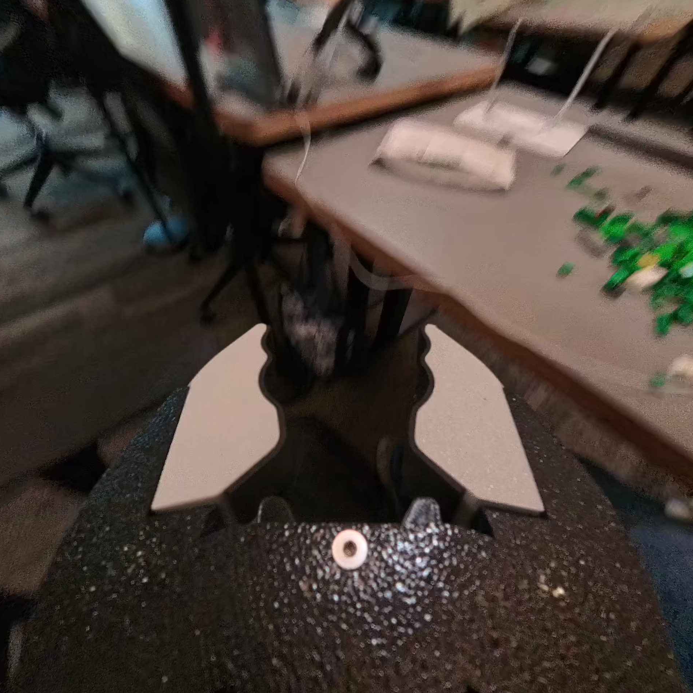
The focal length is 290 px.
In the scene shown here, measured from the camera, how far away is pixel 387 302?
100.5cm

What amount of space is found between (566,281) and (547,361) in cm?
12.5

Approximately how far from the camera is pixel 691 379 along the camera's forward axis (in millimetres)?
263

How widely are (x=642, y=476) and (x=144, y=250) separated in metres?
2.113

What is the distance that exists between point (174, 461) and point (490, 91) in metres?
1.017

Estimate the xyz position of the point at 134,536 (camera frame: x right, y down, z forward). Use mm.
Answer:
(-40, 35, 55)

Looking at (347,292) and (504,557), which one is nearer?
(504,557)

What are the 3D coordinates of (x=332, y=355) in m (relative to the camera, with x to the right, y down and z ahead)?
(-0.037, 0.021, 0.757)

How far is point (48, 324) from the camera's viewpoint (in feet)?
3.650

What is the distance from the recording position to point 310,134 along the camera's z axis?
53.1cm

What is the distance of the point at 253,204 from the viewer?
760mm

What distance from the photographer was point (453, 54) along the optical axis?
745 mm

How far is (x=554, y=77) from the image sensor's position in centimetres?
180.8

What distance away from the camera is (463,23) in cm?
48.6

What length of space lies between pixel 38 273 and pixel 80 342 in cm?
50.0

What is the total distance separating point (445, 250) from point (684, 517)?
358 millimetres

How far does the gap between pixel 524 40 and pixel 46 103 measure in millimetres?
2293

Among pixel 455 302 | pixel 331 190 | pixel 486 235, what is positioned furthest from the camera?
pixel 331 190

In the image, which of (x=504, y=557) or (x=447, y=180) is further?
(x=447, y=180)

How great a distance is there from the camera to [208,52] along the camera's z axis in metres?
0.648

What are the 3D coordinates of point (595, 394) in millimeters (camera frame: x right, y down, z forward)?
(216, 42, 254)

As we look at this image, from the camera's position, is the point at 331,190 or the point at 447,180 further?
the point at 447,180

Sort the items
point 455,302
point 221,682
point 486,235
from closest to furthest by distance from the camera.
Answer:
point 221,682 → point 455,302 → point 486,235
